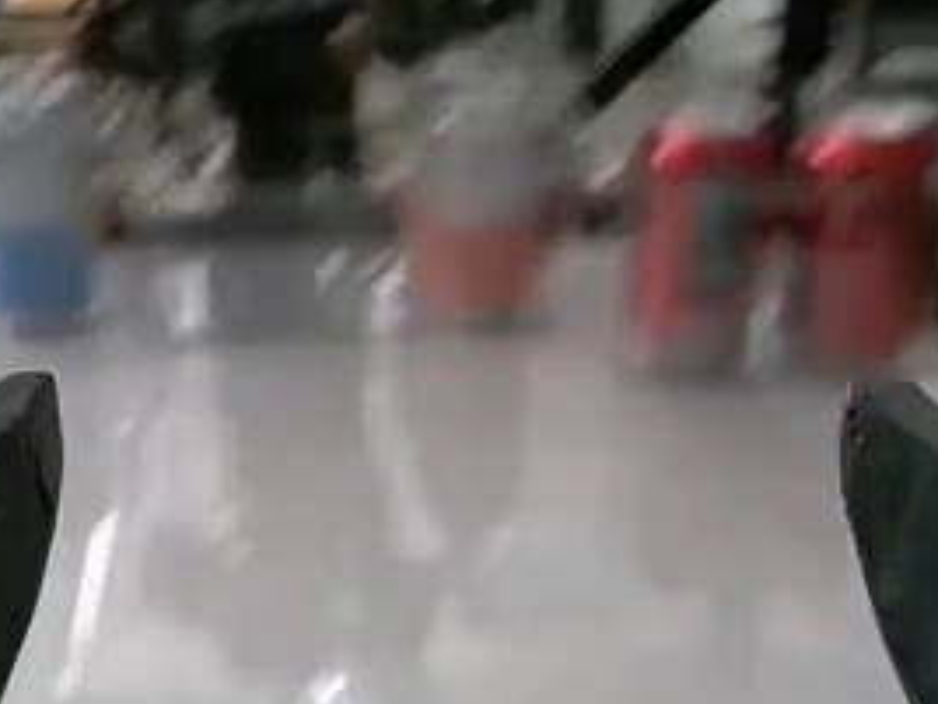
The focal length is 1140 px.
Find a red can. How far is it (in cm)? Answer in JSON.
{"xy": [869, 155], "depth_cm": 52.6}
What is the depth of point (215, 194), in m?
0.774
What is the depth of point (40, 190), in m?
0.600
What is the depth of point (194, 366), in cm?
58.5
